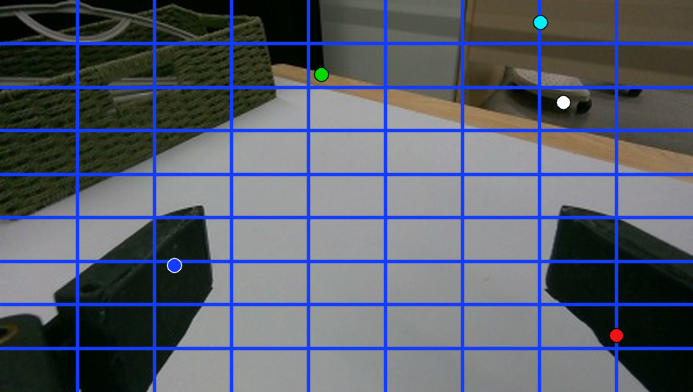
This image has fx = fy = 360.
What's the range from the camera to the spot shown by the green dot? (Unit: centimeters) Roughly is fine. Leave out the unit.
66

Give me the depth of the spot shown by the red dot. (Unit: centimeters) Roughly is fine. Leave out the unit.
8

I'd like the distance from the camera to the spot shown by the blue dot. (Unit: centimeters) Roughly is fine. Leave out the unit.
7

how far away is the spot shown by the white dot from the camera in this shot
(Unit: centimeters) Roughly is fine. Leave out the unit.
172

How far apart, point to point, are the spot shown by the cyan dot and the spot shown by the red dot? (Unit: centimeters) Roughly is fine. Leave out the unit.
146

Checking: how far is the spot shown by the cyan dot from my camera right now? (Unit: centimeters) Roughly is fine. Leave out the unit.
123

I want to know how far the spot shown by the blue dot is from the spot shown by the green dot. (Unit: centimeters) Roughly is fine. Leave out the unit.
63

